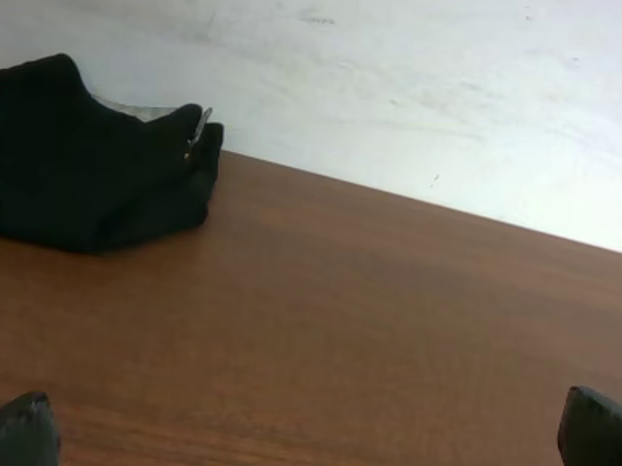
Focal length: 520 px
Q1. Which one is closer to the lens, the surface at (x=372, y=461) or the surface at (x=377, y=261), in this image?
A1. the surface at (x=372, y=461)

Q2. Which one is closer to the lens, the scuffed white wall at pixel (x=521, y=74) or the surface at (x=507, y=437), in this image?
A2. the surface at (x=507, y=437)

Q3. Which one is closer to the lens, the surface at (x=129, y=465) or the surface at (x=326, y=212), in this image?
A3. the surface at (x=129, y=465)

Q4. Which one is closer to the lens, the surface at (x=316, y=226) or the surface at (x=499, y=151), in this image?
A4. the surface at (x=316, y=226)

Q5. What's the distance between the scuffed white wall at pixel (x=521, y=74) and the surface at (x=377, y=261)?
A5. 272 mm

